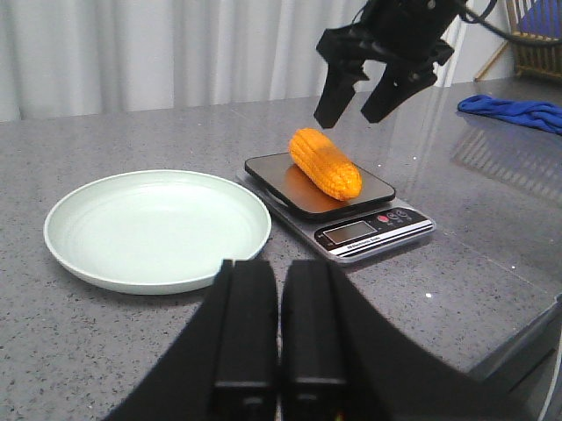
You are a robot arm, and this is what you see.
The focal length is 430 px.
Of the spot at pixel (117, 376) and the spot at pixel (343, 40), the spot at pixel (117, 376) is lower.
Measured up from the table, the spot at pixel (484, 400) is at 188 mm.
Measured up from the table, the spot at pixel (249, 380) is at 177 mm.
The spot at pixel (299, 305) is 174 mm above the table.
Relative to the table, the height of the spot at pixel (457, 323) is 0 mm.
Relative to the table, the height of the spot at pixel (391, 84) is 155 mm.
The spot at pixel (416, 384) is 186 mm above the table.
